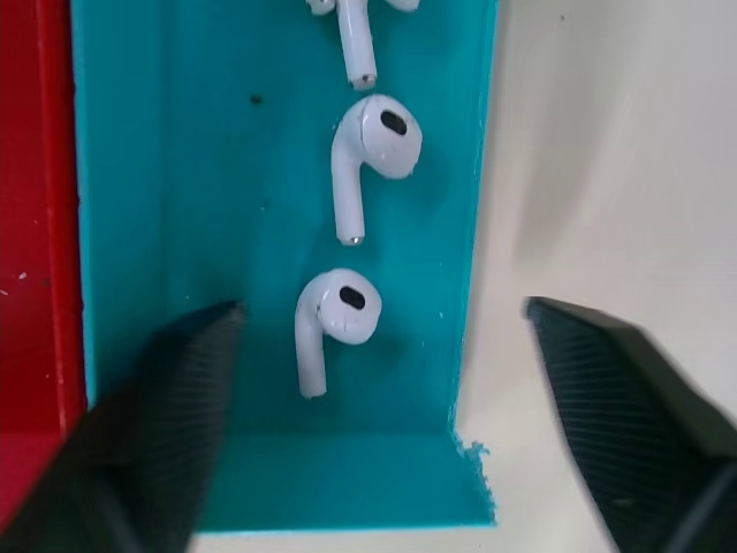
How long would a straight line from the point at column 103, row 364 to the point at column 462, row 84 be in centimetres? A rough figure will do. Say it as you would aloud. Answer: Ten centimetres.
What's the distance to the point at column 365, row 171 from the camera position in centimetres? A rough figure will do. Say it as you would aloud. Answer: Eleven centimetres.
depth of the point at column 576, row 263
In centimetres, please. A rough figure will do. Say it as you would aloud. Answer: Thirteen centimetres.
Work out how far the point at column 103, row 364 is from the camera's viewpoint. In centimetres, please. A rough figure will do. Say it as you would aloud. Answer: Seven centimetres.
